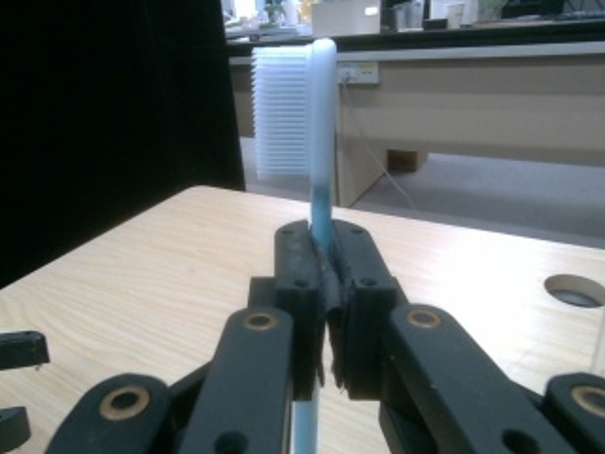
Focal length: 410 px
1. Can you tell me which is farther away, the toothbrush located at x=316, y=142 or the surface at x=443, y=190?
the surface at x=443, y=190
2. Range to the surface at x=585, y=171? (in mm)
around 2226mm
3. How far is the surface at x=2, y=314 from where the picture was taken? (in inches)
around 16.2in
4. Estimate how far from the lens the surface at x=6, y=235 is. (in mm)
around 1157mm
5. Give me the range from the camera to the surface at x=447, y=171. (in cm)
around 238.6cm
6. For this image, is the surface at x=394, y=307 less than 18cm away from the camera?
yes
